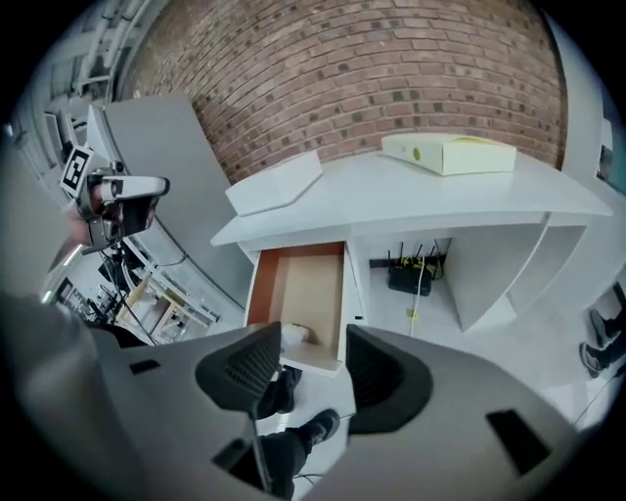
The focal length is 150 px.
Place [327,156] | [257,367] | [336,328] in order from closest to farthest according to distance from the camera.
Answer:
[257,367], [336,328], [327,156]

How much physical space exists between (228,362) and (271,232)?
8.99 inches

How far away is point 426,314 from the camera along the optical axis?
2.246ft

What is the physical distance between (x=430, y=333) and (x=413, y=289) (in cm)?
27.0

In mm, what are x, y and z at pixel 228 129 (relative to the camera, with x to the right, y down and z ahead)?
(-496, -697, 636)

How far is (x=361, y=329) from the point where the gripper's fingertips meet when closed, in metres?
0.042

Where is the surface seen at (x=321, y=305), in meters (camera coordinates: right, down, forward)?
(0.020, 0.166, 0.430)

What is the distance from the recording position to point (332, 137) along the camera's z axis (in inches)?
23.45

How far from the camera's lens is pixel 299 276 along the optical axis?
490 mm

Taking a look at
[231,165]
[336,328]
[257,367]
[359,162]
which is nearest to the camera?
[257,367]

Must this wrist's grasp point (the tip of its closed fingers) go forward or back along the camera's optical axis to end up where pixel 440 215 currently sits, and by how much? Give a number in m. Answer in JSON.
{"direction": "forward", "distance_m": 0.051}

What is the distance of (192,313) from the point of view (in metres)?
0.963

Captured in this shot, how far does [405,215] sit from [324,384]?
2.785 ft

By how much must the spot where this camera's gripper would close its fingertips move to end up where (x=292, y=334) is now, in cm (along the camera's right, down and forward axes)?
(-5.4, 17.9, 27.1)

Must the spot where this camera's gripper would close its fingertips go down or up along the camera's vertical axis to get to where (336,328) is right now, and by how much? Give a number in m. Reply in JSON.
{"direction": "down", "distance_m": 0.167}

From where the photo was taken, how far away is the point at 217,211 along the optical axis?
74.2 cm

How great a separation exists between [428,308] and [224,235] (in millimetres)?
1034

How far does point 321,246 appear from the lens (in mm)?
443

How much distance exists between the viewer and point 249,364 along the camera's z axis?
0.070m

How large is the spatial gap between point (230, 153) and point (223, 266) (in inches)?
27.18

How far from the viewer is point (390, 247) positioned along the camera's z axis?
0.876m

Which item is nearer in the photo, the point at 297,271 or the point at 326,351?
the point at 326,351

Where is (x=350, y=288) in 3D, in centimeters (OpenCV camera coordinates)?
(8.8, 9.2, 35.2)

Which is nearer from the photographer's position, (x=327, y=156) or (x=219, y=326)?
(x=327, y=156)

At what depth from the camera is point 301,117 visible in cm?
55.5

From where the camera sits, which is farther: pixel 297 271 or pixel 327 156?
pixel 327 156

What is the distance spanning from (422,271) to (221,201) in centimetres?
128.9
